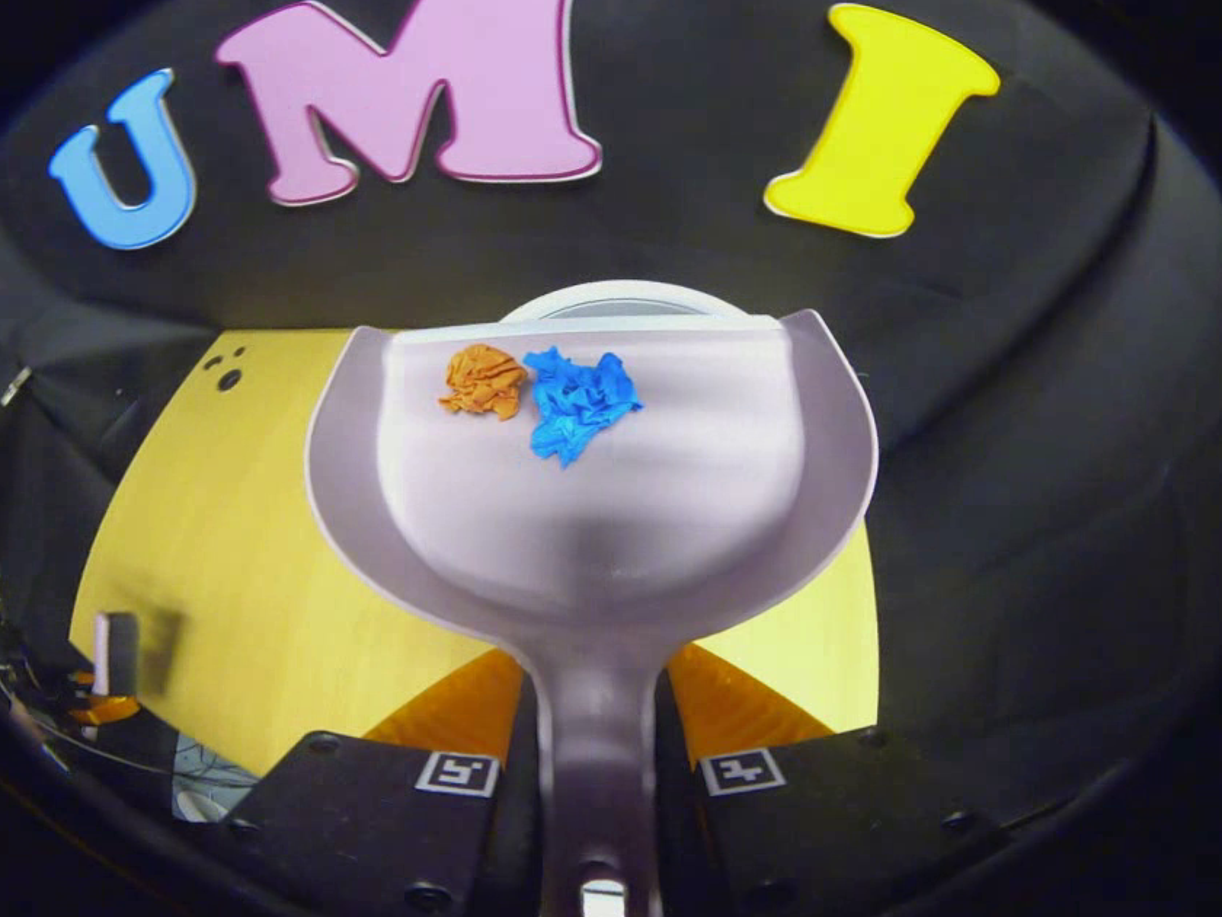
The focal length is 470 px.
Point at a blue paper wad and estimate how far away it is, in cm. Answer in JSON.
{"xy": [576, 402], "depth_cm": 16.9}
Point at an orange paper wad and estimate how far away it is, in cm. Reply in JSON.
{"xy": [483, 380], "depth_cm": 18.0}
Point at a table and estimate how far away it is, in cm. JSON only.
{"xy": [242, 555], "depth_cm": 41.6}
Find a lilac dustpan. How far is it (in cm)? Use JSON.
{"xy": [591, 526], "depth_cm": 15.5}
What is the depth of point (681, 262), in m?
0.466
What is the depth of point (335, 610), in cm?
39.3
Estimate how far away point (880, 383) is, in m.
0.595
